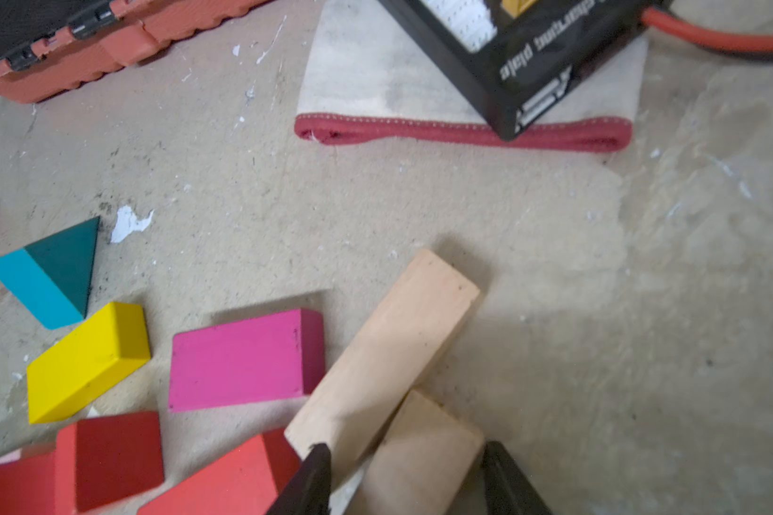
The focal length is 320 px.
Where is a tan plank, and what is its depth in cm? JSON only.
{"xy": [412, 326], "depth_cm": 10.3}
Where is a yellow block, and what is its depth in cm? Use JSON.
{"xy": [103, 350], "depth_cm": 14.1}
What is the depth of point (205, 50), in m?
0.192
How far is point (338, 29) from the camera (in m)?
0.141
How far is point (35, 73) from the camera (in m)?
0.207
